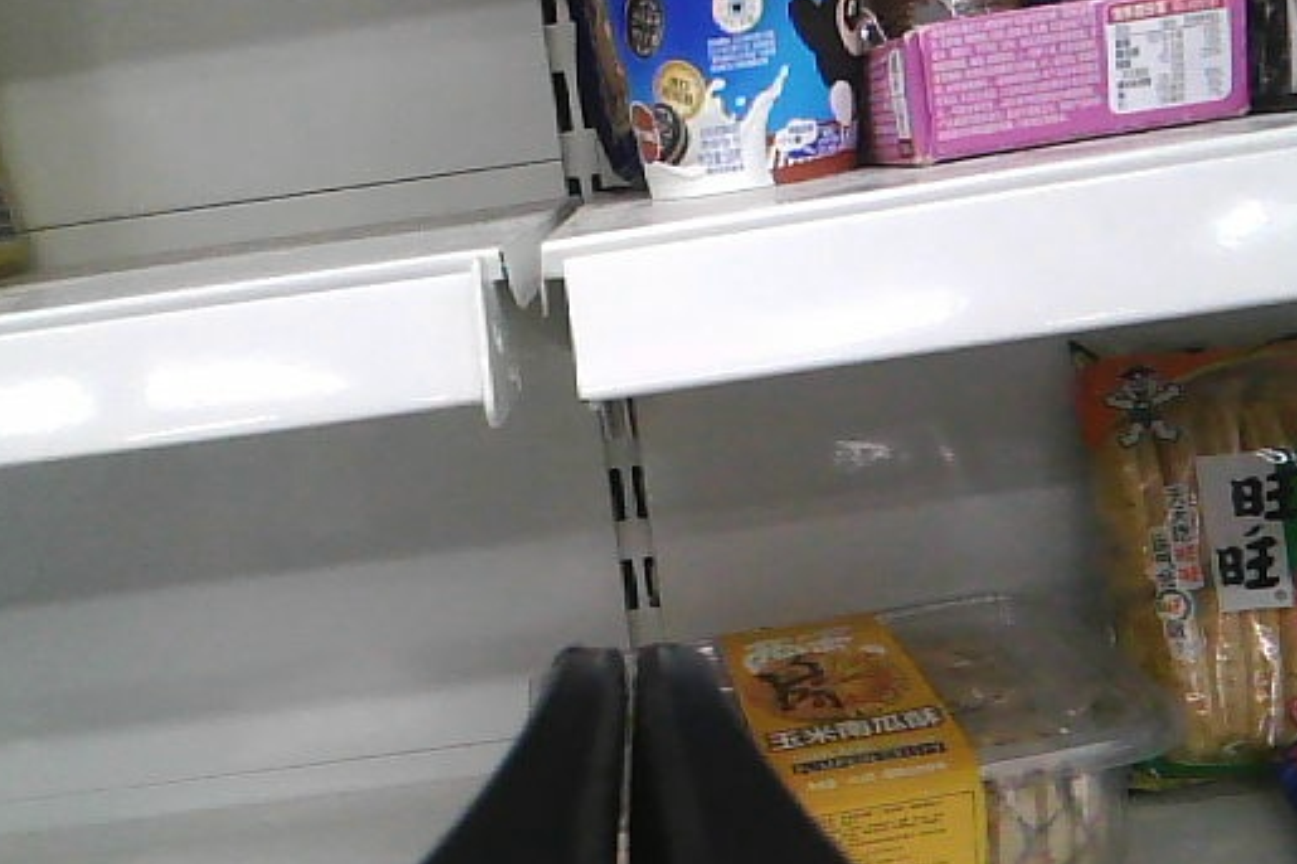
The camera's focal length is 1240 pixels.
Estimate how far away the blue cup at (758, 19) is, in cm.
37.2
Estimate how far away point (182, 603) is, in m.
0.657
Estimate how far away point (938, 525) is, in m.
0.640
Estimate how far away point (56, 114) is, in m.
0.602
